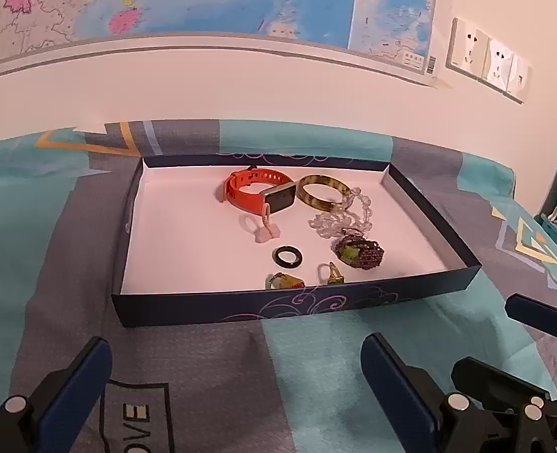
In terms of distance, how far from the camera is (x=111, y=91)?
31.3cm

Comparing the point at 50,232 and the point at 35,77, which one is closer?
the point at 50,232

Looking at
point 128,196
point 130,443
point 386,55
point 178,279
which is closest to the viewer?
point 130,443

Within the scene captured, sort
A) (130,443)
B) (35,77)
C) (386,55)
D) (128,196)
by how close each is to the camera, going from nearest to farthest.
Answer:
(130,443), (128,196), (35,77), (386,55)

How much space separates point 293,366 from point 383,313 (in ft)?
0.29

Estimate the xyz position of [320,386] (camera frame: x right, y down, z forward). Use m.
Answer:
(0.028, 0.094, 0.166)

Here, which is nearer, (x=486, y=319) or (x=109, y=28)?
(x=486, y=319)

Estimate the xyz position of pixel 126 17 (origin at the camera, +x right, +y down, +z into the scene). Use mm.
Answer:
(-162, -246, 266)

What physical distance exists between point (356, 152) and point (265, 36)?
20.0 centimetres

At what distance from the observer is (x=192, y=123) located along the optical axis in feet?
1.17

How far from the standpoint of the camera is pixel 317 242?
0.887ft

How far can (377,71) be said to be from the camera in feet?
1.26

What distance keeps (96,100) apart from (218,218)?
22.8 cm

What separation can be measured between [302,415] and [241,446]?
39mm

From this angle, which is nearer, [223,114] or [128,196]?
[128,196]

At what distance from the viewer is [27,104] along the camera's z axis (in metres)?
0.28

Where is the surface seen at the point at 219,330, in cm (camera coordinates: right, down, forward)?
(-3.7, 6.6, 18.6)

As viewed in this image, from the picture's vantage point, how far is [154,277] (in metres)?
0.21

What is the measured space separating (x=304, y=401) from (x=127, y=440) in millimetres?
100

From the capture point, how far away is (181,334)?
0.18m

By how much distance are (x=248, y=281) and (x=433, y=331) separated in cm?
15.2

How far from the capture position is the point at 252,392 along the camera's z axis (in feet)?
0.51

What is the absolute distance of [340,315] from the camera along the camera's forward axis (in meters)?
0.21
